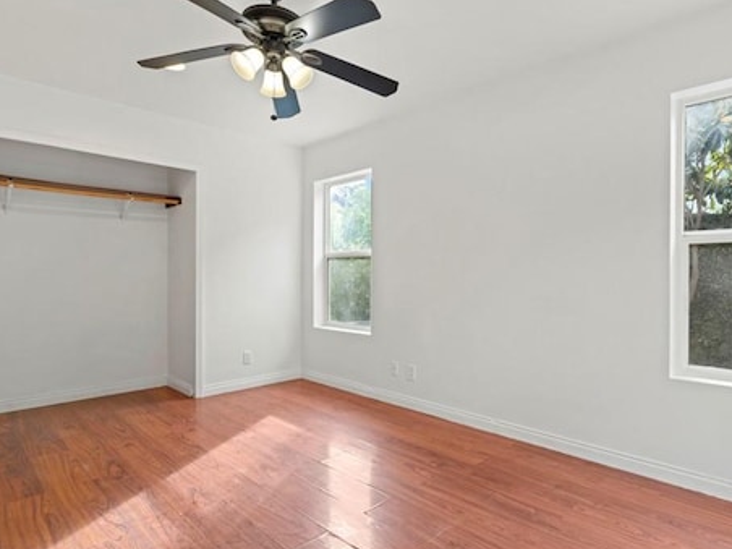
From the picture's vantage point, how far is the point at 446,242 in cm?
346

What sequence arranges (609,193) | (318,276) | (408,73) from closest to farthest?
(609,193) → (408,73) → (318,276)

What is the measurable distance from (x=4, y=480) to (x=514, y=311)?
3109 millimetres

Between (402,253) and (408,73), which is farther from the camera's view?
(402,253)

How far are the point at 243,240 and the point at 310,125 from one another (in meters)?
1.29

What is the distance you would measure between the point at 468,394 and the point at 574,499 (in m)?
1.19

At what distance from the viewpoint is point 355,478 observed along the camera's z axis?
98.7 inches

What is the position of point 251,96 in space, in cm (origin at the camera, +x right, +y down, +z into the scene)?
(-85, -136, 357)

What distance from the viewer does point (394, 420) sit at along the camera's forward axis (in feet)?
11.3

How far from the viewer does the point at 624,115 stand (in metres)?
2.46

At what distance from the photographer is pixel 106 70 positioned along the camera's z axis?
3217 millimetres

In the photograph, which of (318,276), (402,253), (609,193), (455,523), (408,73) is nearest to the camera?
(455,523)

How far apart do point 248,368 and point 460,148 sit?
2902 millimetres

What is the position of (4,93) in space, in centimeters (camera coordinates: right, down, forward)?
(-247, -125, 341)

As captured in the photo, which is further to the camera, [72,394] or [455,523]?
[72,394]

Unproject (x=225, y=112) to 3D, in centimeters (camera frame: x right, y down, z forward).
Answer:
(-115, -136, 394)

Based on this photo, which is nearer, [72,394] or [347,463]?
[347,463]

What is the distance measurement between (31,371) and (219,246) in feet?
5.94

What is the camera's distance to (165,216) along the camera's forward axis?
15.8 ft

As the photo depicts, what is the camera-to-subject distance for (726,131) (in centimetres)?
218

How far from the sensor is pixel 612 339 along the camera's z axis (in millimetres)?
2493

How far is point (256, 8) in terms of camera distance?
1.96m

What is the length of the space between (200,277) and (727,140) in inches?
160
